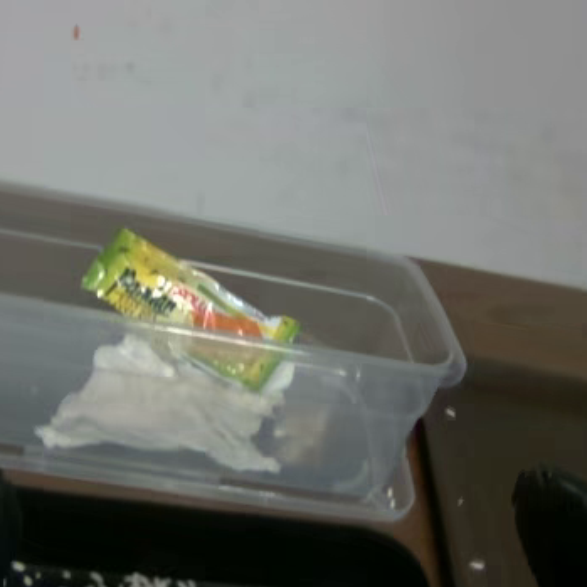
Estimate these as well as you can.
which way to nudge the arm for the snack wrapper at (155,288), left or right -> left
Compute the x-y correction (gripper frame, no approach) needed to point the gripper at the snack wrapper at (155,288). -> 6.8 cm to the left, then 7.1 cm down.
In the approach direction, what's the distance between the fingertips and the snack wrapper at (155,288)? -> Approx. 24.3 cm.
